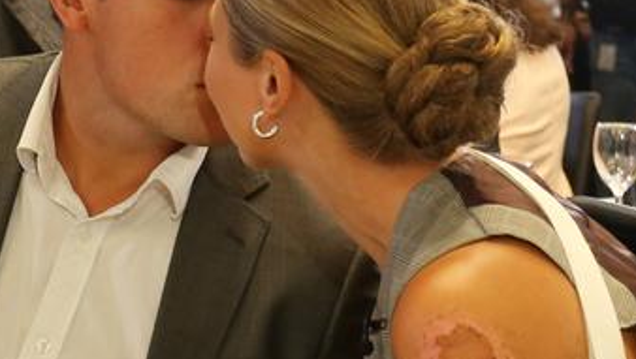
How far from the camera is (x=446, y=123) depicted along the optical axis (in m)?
1.46

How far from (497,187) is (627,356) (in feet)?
0.56

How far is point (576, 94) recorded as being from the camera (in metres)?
5.31

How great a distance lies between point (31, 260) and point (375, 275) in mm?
383

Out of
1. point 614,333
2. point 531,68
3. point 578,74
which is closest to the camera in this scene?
point 614,333

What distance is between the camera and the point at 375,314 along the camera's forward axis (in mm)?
1497

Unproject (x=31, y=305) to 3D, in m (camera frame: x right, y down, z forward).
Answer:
(-0.31, 0.14, 1.92)

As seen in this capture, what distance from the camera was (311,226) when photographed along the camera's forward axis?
1.90m

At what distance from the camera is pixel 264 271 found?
187cm

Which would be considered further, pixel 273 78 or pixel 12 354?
pixel 12 354

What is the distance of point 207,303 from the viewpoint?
1855 mm

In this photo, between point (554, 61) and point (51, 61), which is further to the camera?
point (554, 61)

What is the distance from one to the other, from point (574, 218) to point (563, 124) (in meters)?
2.81

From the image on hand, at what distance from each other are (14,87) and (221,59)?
0.52 meters

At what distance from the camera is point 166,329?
1.85 meters

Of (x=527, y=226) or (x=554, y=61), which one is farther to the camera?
(x=554, y=61)

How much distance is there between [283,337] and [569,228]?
19.4 inches

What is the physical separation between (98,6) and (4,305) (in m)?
0.34

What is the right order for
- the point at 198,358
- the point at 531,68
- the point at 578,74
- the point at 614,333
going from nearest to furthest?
1. the point at 614,333
2. the point at 198,358
3. the point at 531,68
4. the point at 578,74

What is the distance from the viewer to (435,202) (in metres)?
1.46

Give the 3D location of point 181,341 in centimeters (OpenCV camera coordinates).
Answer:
(-14, 17, 184)

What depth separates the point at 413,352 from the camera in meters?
1.37

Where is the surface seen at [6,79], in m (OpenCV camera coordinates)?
(-0.36, -0.11, 2.05)
